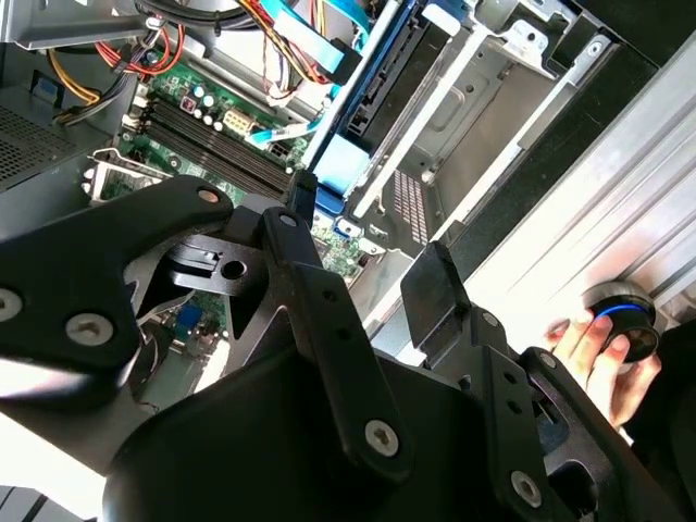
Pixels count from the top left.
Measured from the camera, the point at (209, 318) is 18.5 inches away.
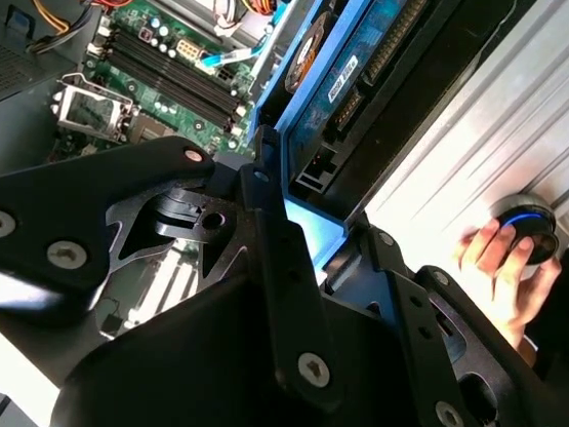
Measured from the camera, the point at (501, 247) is 16.8 inches away.
